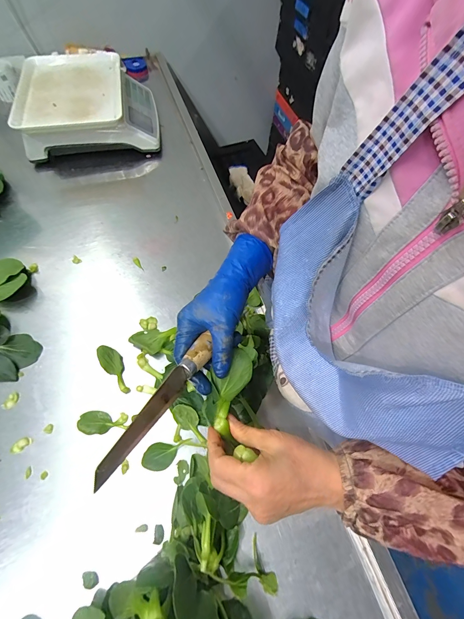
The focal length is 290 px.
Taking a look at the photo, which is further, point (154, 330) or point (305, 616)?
point (154, 330)

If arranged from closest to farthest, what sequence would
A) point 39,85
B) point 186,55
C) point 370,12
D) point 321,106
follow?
point 370,12 → point 321,106 → point 39,85 → point 186,55

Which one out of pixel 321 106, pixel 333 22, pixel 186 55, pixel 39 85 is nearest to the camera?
pixel 321 106

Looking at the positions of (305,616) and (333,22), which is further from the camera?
(333,22)

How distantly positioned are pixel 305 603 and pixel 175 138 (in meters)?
0.88

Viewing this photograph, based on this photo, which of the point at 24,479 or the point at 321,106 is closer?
the point at 321,106

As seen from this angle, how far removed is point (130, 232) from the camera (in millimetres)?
559

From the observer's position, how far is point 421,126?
146mm

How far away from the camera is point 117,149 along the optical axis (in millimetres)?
642

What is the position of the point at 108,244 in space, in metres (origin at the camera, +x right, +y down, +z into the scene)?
(-0.229, -0.121, 0.537)

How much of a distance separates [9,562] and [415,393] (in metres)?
0.46

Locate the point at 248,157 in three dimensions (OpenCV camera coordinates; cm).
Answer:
(6.1, -55.9, 105.4)

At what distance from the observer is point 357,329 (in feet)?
0.77

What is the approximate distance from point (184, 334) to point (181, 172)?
0.49m

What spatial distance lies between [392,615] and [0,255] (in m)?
0.74

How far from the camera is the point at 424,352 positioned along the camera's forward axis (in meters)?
0.18

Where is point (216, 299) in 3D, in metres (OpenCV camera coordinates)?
(-0.016, -0.011, 0.302)

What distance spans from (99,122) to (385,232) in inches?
23.62

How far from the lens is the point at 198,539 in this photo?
31.0cm

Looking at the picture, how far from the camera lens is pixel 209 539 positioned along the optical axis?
12.08 inches

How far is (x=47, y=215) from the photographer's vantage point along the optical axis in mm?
585

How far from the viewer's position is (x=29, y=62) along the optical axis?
64.1 cm

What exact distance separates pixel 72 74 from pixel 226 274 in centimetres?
65.0
